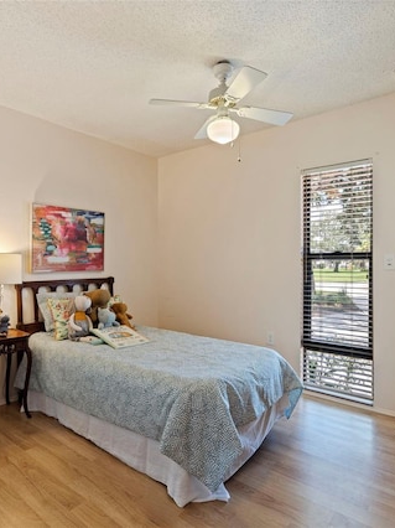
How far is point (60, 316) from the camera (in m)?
3.20
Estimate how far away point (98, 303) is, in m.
3.33
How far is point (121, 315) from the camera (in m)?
3.46
